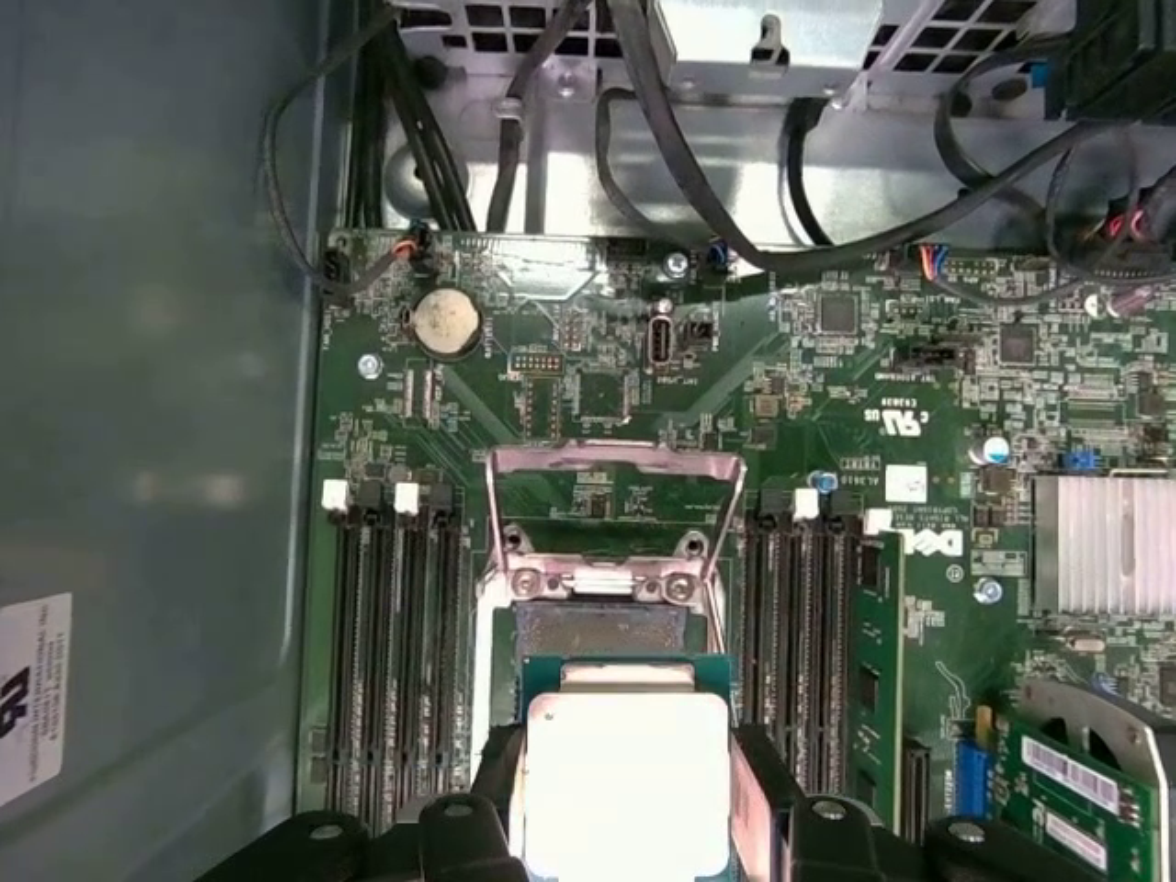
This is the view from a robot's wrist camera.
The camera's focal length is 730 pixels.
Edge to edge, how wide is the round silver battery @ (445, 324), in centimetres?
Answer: Approx. 2.1 centimetres.
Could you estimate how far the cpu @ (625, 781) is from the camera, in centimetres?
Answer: Approx. 14.9 centimetres.
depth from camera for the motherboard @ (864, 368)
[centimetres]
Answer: Approx. 23.0 centimetres.
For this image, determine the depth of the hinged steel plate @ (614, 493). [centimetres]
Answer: Approx. 22.6 centimetres.
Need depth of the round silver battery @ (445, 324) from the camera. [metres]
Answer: Approx. 0.222 metres.
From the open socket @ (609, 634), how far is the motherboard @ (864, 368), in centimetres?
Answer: Approx. 11.5 centimetres.
